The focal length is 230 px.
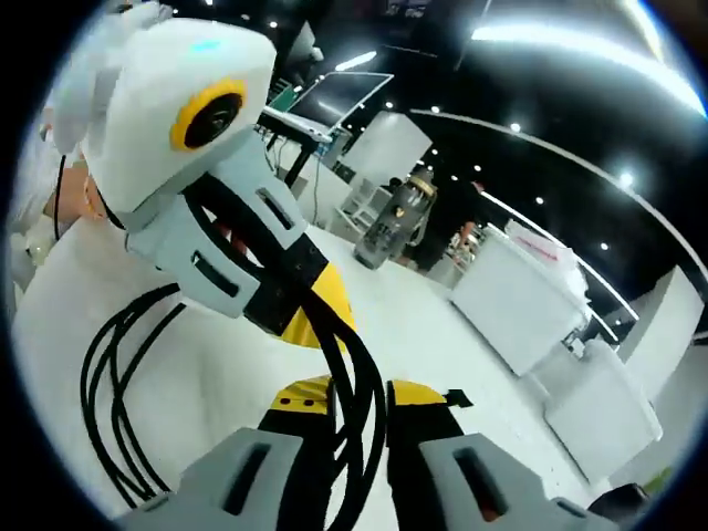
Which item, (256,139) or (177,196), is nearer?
(177,196)

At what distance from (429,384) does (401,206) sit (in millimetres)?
334

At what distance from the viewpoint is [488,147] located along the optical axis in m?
3.425

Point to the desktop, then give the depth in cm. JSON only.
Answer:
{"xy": [210, 387], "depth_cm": 10.8}

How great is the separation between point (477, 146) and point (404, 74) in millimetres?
1897

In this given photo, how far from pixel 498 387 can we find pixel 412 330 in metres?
0.245

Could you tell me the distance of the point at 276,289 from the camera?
105 millimetres

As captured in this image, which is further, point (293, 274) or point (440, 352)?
point (440, 352)

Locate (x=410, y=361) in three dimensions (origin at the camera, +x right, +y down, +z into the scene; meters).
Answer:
(0.059, 0.126, 0.287)

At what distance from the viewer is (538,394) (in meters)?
0.505

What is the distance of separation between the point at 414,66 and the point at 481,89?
1108 millimetres

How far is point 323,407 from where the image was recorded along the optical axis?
7.4cm

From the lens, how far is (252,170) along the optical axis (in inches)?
3.95

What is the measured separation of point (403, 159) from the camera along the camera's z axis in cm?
465.3

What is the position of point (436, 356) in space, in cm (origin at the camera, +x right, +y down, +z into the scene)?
(11.2, 14.4, 34.1)

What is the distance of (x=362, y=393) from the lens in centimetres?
9.3

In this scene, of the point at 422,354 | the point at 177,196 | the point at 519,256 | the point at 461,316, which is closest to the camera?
the point at 177,196

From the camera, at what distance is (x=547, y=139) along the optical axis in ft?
6.700
